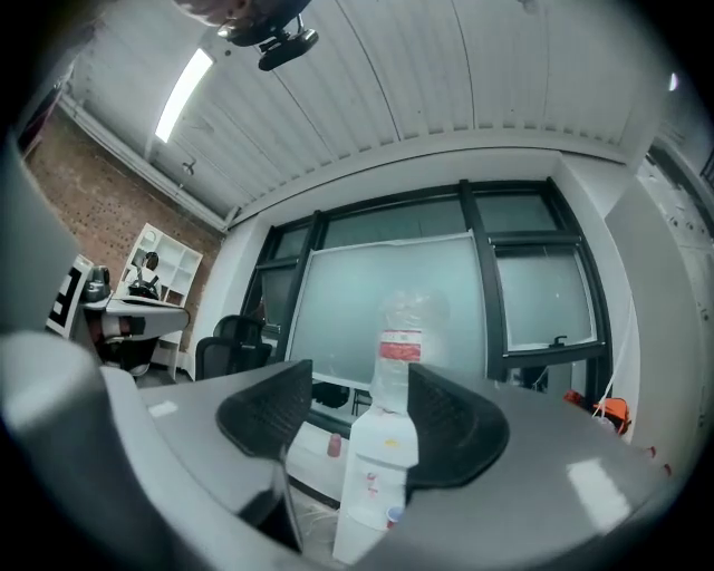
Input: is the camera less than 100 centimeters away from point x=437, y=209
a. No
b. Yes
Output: a
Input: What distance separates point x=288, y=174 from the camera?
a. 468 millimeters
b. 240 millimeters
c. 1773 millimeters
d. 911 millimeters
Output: c
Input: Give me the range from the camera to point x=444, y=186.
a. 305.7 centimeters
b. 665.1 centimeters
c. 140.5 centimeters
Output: c
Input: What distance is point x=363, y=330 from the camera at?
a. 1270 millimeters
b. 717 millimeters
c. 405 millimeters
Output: a
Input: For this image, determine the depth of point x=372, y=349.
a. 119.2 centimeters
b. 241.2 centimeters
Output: a
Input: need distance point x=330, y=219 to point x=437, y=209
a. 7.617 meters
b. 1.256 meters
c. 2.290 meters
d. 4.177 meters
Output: b
